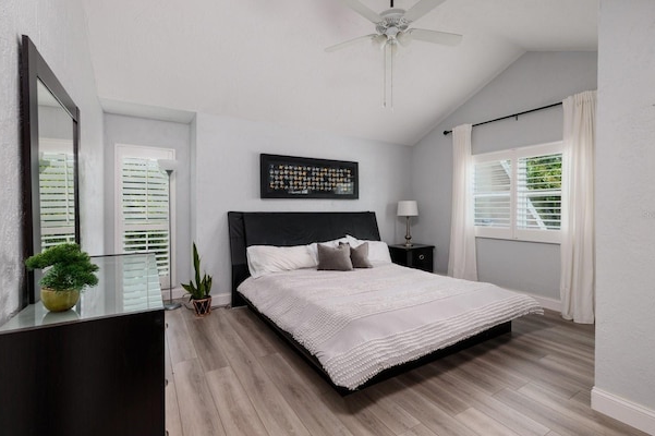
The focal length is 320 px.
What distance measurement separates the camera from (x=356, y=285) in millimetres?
3064

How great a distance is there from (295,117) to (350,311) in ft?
9.60

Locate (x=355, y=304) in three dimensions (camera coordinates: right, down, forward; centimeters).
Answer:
(22, 66, 244)

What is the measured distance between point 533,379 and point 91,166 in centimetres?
381

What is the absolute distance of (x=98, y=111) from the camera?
3.34 meters

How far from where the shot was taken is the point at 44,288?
102 centimetres

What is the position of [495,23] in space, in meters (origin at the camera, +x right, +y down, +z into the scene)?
(1.74, -2.02, 3.23)

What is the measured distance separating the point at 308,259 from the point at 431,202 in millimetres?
2528

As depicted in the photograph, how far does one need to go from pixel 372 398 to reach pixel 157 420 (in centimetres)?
143

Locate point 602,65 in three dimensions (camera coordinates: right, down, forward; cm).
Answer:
(166, -92, 187)

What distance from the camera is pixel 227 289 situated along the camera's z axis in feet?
13.4

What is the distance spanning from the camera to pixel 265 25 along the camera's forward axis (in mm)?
2966

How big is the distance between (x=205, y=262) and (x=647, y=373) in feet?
13.1

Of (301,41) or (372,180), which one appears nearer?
(301,41)

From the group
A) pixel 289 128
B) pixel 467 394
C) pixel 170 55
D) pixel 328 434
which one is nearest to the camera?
pixel 328 434

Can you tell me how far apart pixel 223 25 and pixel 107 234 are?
2.77 m

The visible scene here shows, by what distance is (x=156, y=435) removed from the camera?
41.2 inches

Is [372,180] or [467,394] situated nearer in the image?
[467,394]

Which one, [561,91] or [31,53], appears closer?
[31,53]

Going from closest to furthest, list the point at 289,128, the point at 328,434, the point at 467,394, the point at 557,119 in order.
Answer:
1. the point at 328,434
2. the point at 467,394
3. the point at 557,119
4. the point at 289,128

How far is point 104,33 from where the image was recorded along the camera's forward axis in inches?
109

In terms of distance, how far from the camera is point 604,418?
1.84m

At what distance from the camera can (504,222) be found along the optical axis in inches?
167
